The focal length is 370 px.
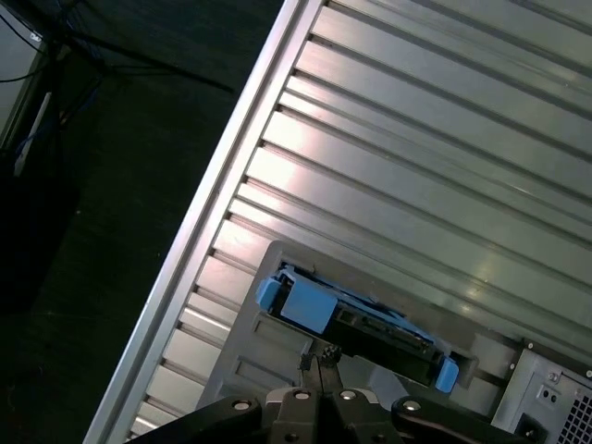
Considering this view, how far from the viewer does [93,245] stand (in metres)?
1.177

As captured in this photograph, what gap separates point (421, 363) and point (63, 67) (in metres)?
1.418

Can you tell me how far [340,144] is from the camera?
36.3cm

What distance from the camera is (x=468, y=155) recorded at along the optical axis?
1.178ft

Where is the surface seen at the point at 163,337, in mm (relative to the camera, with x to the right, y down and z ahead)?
(-131, 109, 359)

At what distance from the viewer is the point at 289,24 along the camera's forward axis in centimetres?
36.7

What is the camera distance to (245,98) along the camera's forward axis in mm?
366

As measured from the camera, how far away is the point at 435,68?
1.188 feet

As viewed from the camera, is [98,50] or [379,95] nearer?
[379,95]

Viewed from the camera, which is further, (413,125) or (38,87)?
(38,87)

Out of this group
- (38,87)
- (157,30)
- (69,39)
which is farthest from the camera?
(157,30)

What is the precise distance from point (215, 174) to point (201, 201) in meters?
0.030

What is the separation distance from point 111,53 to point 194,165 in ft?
1.409

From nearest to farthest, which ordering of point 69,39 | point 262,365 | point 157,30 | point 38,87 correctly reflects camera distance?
point 262,365 → point 69,39 → point 38,87 → point 157,30

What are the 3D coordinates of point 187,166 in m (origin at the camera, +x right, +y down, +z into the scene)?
(-0.353, -0.192, 1.184)

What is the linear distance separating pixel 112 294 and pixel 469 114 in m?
1.163

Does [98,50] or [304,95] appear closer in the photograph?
[304,95]

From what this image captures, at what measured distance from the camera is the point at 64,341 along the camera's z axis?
1.169 m

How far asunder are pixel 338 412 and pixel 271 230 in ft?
0.863

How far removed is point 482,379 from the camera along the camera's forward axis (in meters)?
0.352

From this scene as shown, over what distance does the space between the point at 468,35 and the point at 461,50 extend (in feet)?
0.055

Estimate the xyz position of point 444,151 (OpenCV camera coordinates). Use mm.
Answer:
(146, -74, 360)

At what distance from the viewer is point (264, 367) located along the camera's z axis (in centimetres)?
34.6
